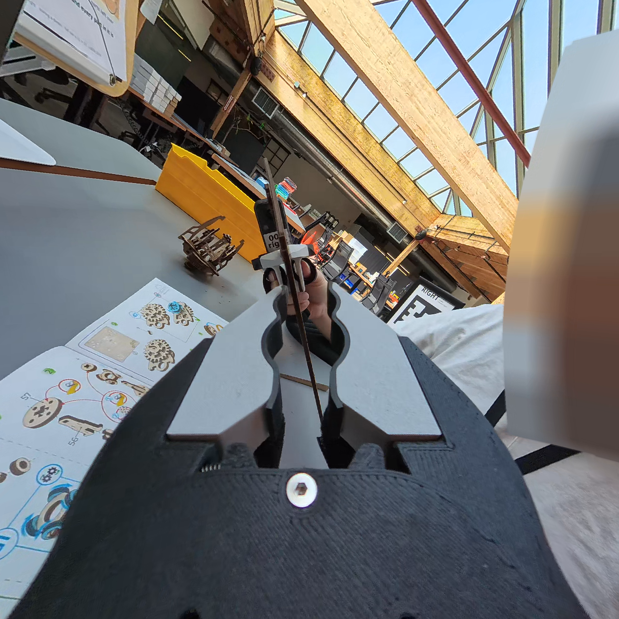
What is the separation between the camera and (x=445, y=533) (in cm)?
4.5

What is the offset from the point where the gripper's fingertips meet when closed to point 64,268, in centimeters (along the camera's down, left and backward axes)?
(-2.3, 21.9, -8.0)

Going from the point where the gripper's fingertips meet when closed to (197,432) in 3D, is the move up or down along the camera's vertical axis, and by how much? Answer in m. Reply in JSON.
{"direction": "down", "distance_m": 0.045}

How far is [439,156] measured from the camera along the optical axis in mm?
4149

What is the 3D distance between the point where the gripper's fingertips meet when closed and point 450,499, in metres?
0.12

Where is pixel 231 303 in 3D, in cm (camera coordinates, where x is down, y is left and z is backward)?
(-0.9, 12.2, -40.4)

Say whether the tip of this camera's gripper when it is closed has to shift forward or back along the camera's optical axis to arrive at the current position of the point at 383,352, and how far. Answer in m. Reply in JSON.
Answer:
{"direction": "back", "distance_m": 0.065}

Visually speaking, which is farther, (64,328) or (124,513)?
(64,328)

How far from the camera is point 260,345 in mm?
91

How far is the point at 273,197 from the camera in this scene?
0.16m

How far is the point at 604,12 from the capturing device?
12.260ft

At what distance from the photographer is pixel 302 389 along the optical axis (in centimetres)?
35.3

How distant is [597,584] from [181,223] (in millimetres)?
715

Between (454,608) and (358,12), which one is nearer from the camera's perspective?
(454,608)

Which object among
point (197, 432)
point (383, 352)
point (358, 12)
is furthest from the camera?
point (358, 12)

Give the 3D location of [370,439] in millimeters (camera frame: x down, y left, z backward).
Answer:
(33, -15, -65)

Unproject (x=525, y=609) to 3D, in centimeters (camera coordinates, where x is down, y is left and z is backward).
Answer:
(4.3, -3.1, -3.7)

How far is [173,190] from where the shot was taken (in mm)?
572

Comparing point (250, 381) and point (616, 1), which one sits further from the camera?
point (616, 1)

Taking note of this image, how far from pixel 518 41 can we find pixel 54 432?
26.159 ft

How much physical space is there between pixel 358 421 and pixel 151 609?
4.9 cm

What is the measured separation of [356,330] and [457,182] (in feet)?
17.49

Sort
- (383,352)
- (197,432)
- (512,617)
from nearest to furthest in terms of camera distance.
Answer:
(512,617)
(197,432)
(383,352)

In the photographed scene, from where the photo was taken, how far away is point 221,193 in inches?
22.39

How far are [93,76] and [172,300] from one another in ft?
0.92

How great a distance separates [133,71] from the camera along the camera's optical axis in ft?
7.81

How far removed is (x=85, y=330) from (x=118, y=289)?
7.4 cm
